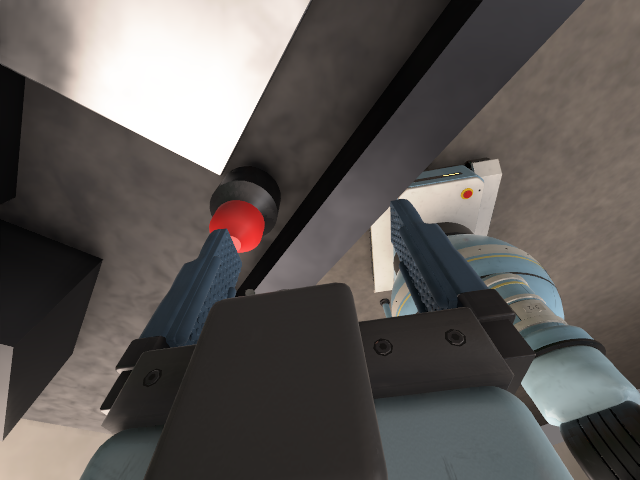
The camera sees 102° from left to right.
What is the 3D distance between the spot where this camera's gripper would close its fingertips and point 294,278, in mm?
125

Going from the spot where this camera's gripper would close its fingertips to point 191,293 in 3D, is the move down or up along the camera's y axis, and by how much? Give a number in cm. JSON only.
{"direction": "down", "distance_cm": 2.6}

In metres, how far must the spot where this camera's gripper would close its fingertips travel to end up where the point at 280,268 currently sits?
0.116

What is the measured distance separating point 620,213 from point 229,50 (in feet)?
6.563

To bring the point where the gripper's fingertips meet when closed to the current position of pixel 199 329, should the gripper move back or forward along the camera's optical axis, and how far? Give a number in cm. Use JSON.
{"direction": "back", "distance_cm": 5.1}

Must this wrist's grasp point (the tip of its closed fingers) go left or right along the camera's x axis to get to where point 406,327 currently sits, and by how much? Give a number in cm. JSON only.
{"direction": "right", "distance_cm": 2.8}

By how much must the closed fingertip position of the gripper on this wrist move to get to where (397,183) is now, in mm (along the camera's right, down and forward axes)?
(70, -43, 59)

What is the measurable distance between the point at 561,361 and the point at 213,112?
72.4 cm

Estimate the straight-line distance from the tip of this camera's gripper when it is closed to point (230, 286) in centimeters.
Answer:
5.5

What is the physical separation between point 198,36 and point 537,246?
6.009 ft

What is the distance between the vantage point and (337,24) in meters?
0.203

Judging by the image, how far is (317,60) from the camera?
8.51 inches

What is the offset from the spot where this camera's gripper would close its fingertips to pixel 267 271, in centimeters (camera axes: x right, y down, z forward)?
(-5.0, 3.7, 11.5)

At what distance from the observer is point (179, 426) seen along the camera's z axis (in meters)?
0.037

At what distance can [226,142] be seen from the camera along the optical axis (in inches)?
9.51

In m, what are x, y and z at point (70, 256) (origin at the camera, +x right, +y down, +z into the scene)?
(-0.289, 0.019, 0.303)

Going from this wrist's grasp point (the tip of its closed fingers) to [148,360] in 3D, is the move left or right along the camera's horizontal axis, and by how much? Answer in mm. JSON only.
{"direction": "left", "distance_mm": 43}

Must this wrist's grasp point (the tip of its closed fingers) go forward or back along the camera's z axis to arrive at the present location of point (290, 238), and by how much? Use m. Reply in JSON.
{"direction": "forward", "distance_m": 0.101}

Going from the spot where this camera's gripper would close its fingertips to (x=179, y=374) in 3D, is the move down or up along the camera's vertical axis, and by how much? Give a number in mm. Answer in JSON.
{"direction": "down", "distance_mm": 39}

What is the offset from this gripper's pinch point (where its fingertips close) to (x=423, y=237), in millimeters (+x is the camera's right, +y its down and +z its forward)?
(50, 3, -45)
